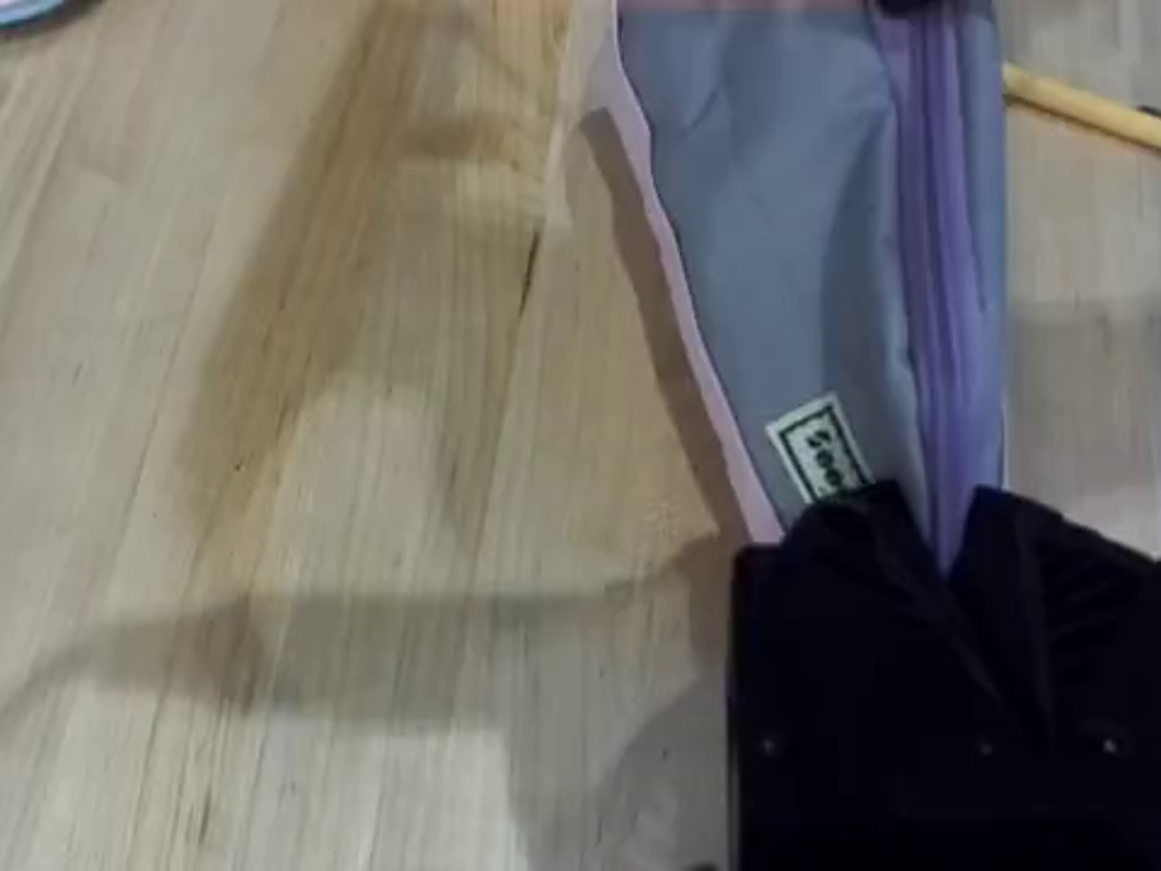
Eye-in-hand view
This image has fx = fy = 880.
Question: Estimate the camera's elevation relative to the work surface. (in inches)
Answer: The camera is at 10.3 inches.

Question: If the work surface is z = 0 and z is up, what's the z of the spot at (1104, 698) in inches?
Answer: Its height is 6.6 inches.

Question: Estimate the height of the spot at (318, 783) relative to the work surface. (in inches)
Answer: Its height is 0.0 inches.

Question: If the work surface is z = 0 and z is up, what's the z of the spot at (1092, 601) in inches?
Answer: Its height is 6.0 inches.

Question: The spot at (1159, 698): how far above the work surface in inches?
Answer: It's 6.7 inches up.

